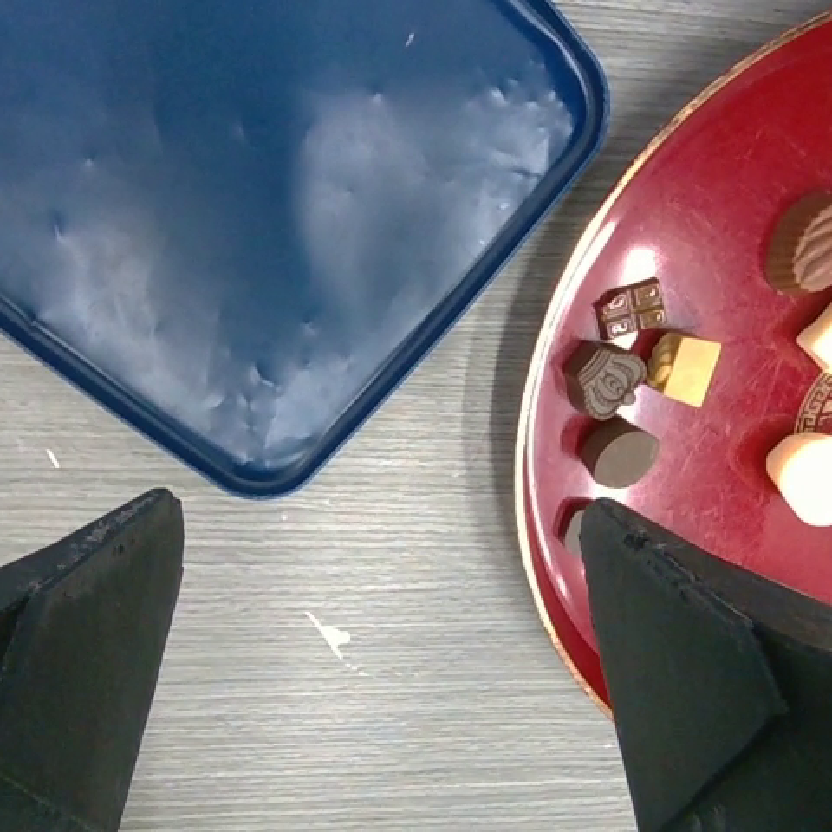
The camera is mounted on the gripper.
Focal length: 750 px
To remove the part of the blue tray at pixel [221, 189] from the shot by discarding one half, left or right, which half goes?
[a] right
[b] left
b
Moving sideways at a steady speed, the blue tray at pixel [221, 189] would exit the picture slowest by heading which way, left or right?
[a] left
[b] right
b
